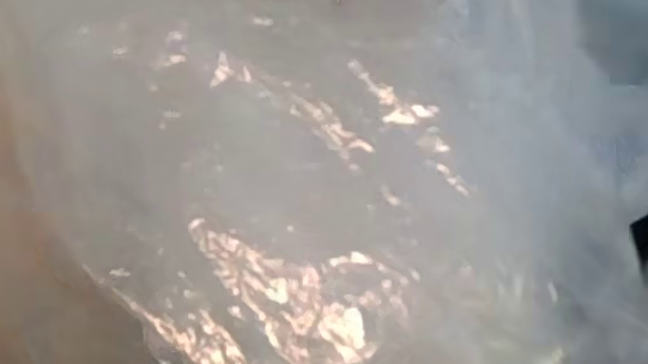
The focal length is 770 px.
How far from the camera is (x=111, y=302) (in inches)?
25.28

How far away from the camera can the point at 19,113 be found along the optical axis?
634 millimetres

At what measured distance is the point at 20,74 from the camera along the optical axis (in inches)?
24.76

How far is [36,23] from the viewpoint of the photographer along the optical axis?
0.618 m

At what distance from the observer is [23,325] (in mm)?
656

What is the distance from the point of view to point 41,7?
617 millimetres

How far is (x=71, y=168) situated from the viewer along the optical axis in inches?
24.50

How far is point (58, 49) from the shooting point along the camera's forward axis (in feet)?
2.005
